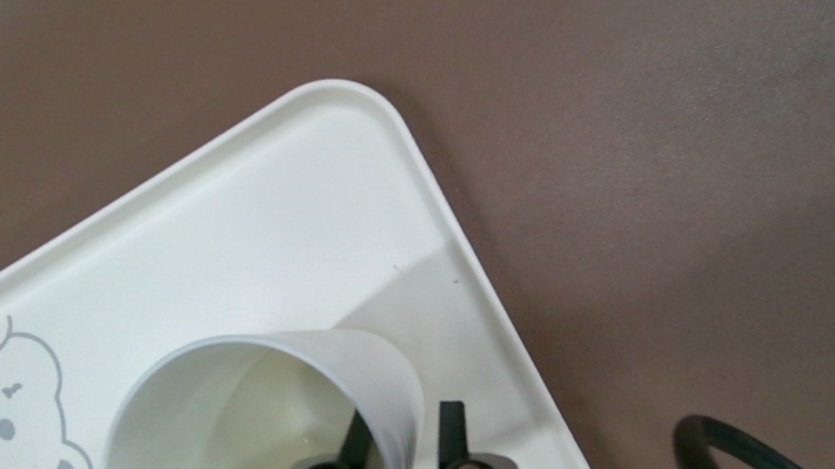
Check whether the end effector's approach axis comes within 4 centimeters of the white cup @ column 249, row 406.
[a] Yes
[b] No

b

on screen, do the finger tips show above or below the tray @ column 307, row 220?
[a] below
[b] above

a

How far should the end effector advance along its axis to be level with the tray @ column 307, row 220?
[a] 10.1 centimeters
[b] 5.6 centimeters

b

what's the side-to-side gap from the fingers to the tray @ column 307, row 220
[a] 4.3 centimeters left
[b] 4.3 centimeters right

a

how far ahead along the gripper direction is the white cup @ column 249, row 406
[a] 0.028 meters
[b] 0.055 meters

a

